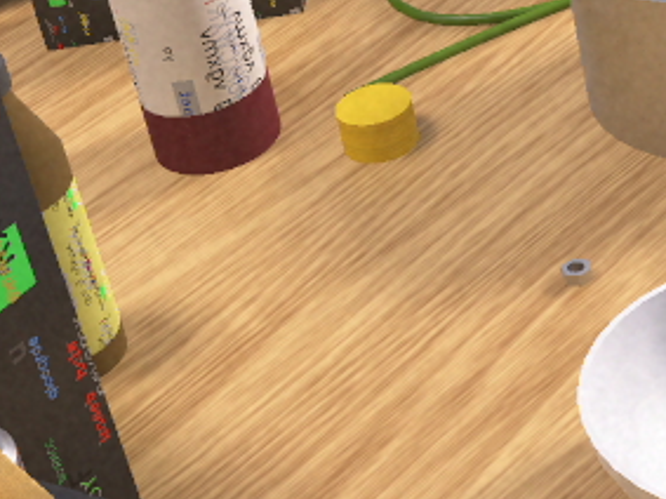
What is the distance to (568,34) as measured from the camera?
1.137 meters

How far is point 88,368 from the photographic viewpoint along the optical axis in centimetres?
82.5

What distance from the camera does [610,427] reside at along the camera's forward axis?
81.6 centimetres

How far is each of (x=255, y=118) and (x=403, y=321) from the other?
193mm

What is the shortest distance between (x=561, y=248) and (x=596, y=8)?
124 mm

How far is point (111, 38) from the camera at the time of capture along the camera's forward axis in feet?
4.094

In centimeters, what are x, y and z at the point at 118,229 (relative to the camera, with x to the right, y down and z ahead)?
(-11.9, -1.1, 106.6)

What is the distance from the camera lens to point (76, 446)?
32.74 inches

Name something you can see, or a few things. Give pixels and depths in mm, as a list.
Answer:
- cylinder (377, 123): 1052 mm

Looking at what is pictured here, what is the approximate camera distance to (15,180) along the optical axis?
765 millimetres

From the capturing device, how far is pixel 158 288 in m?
1.012

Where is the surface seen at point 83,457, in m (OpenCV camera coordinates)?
(-0.109, 0.092, 0.837)

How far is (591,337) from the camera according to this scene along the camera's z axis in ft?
2.988
